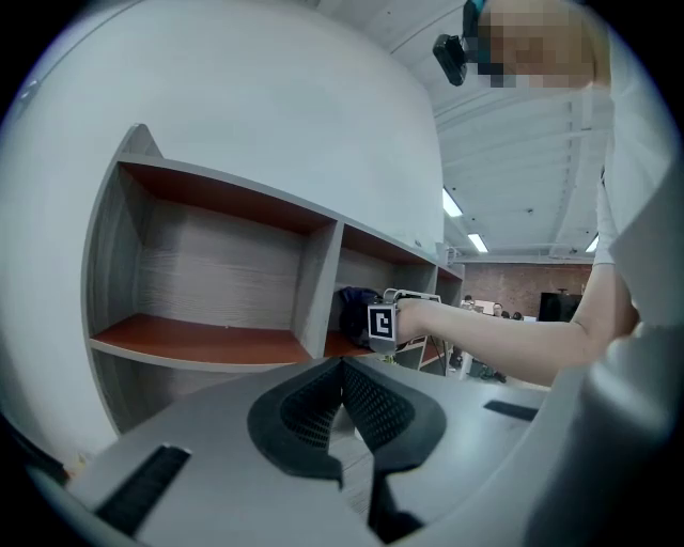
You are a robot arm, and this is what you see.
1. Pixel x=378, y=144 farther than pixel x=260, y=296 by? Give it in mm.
172 mm
